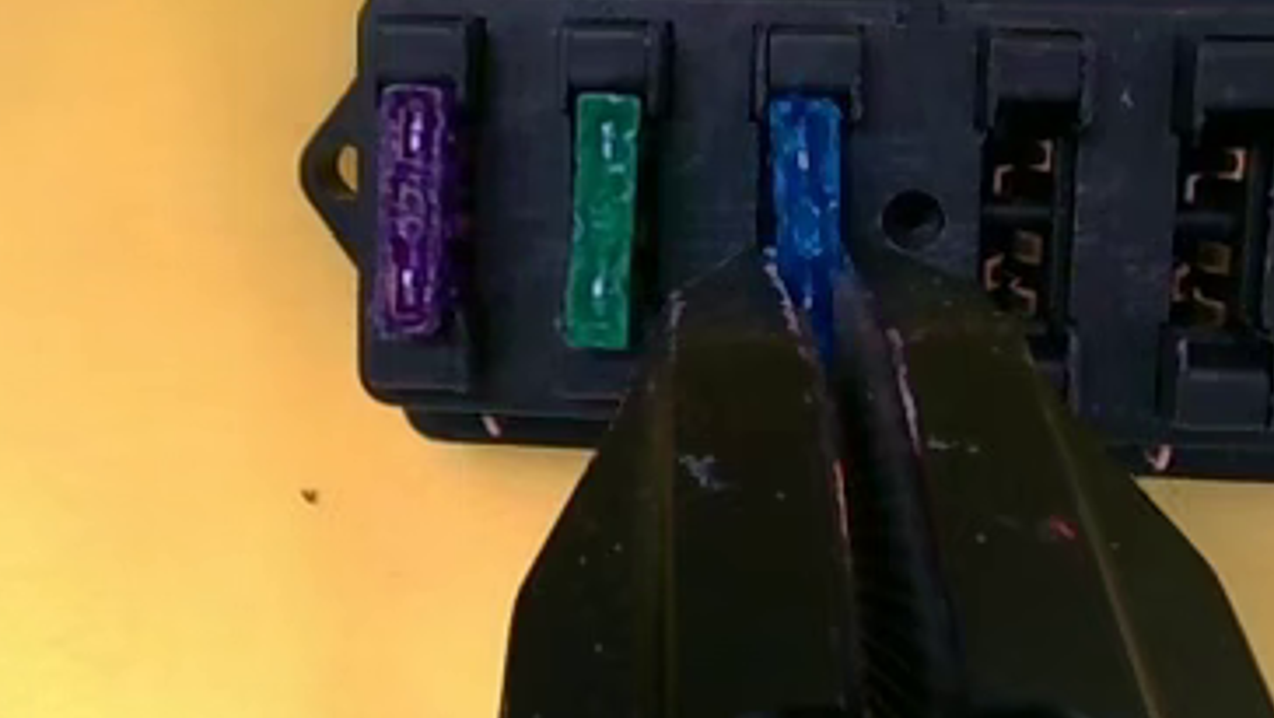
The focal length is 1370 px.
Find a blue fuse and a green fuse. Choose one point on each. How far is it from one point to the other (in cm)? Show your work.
Blue fuse: at (803, 187), depth ≈ 10.3 cm
Green fuse: at (607, 222), depth ≈ 11.0 cm
Difference across the image ≈ 1.5 cm
Depth difference = 11.0 − 10.3 = 0.7 cm
Straight-line distance = √(difference across the image² + depth difference²) = √(1.5² + 0.7²) = 1.7 cm
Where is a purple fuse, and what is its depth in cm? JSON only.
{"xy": [421, 208], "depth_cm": 11.1}
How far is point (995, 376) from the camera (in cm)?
8.0
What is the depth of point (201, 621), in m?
0.140
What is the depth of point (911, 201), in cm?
10.8
